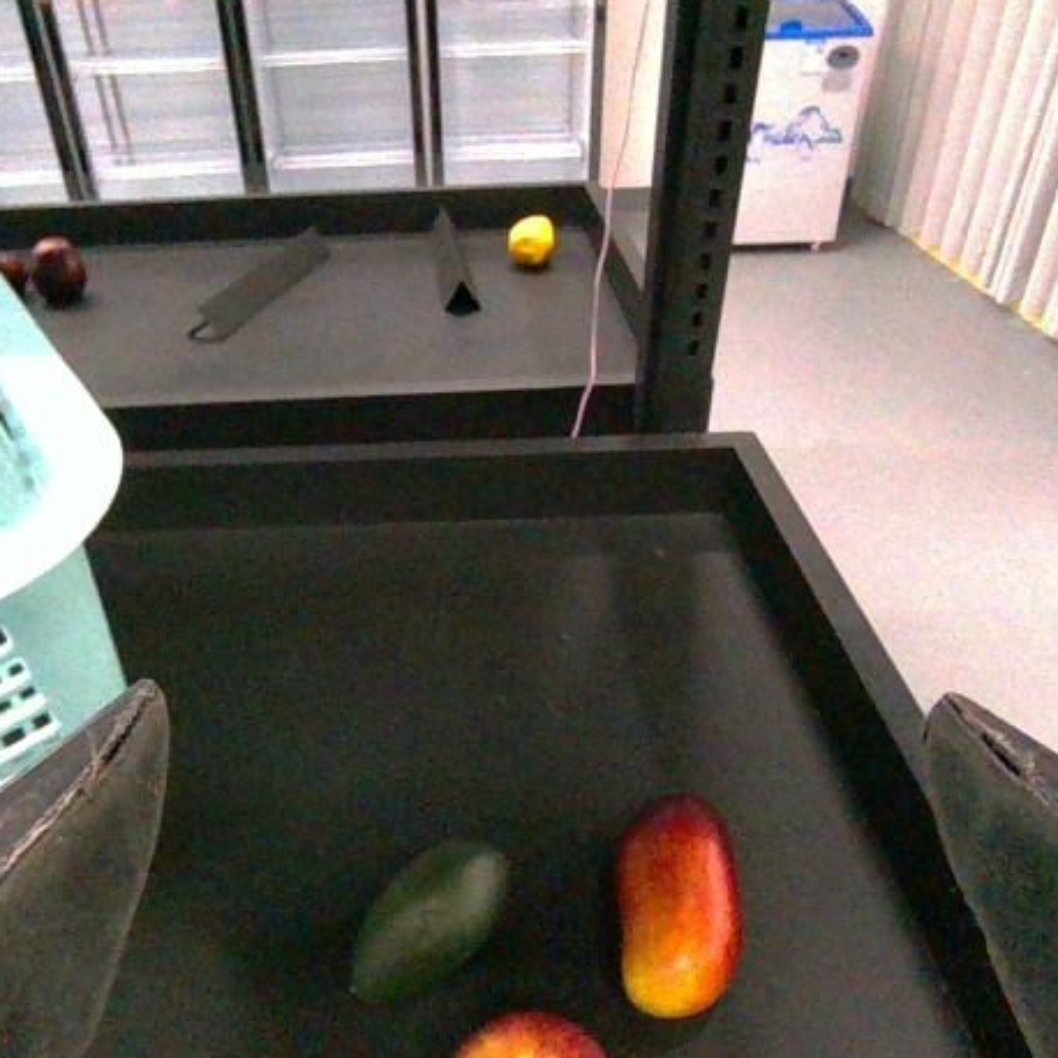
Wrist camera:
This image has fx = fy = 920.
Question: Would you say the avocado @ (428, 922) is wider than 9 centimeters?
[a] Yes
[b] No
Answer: [b]

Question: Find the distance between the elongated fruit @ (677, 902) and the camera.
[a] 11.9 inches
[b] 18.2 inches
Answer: [b]

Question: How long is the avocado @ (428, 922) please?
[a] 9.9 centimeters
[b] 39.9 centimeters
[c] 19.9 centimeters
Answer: [a]

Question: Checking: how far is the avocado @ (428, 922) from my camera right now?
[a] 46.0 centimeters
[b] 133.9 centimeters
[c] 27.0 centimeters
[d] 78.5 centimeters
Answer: [a]

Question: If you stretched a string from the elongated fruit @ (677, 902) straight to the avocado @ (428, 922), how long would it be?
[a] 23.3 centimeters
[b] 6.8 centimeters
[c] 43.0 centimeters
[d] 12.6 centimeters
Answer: [d]

